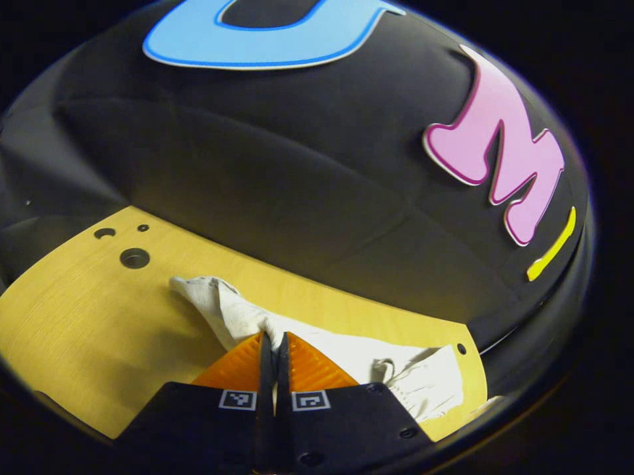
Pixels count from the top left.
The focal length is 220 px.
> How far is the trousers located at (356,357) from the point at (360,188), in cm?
28.0 centimetres
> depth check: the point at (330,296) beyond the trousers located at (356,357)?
Yes
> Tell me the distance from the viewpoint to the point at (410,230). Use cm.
28.8 centimetres
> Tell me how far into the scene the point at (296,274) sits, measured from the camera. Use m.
0.412 metres
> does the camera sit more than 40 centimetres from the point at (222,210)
No
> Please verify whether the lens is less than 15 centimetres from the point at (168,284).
No
